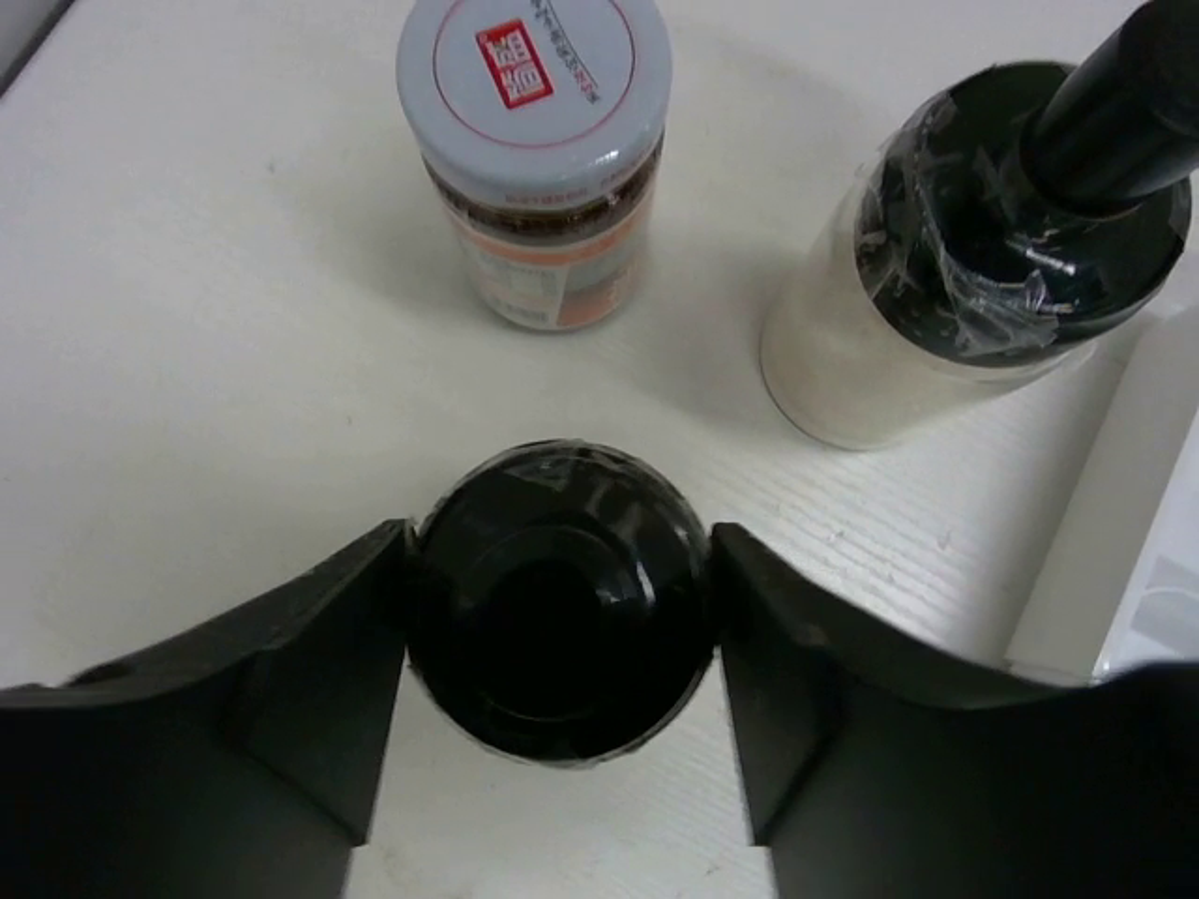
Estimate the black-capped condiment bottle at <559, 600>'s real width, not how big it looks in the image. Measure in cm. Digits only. 5.0
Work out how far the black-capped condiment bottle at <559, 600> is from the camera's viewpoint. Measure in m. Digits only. 0.109
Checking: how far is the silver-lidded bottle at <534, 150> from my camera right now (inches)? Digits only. 6.1
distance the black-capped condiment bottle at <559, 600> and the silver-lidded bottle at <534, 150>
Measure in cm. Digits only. 9.9
